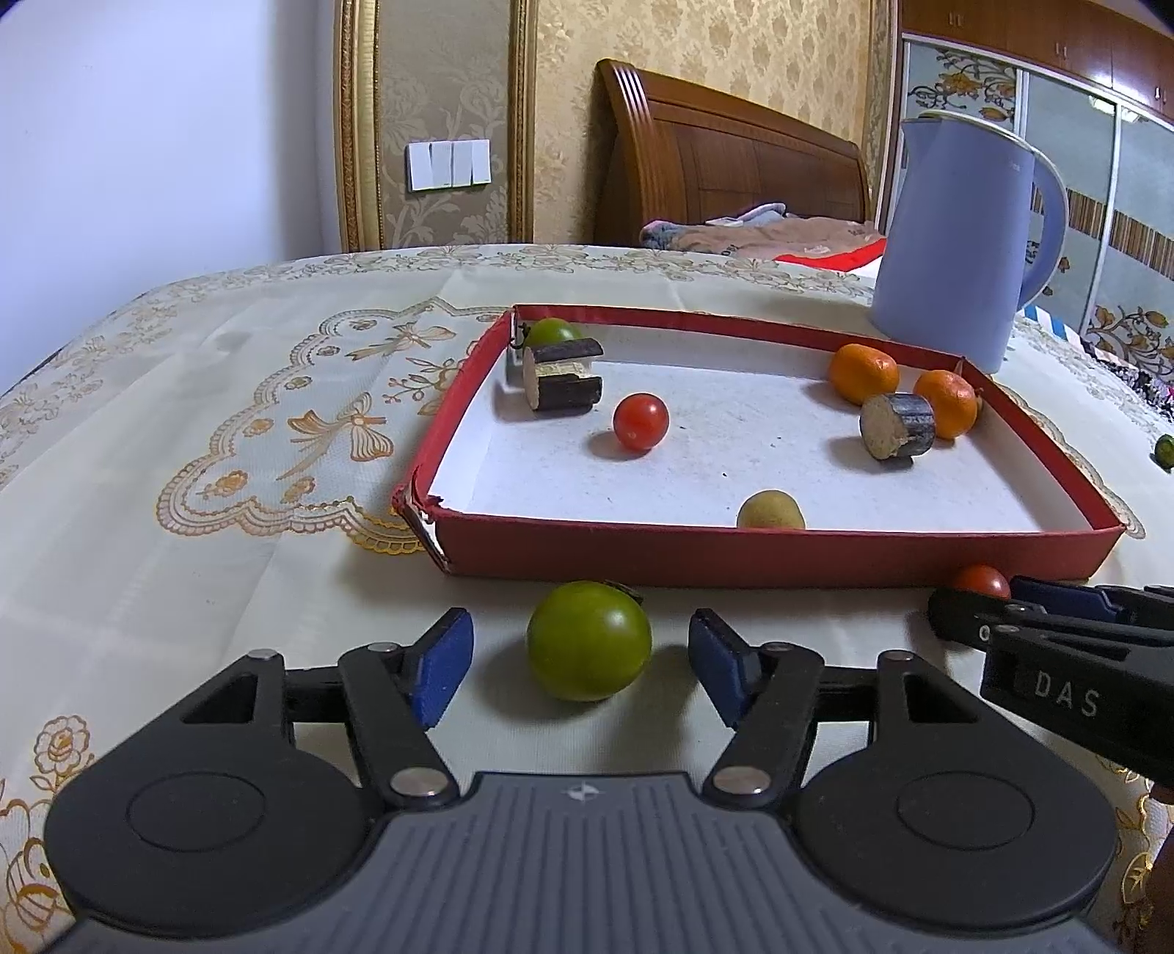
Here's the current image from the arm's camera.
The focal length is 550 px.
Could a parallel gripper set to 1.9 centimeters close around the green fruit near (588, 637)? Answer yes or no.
No
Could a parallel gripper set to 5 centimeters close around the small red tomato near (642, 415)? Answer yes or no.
Yes
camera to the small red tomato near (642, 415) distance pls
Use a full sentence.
The camera depth at the small red tomato near (642, 415) is 24.5 centimeters.
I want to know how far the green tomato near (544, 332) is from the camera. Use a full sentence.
From the viewpoint of this photo, the green tomato near (544, 332) is 29.4 centimeters away.
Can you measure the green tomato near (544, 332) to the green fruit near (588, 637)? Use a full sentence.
As the crow flies, the green tomato near (544, 332) to the green fruit near (588, 637) is 20.4 centimeters.
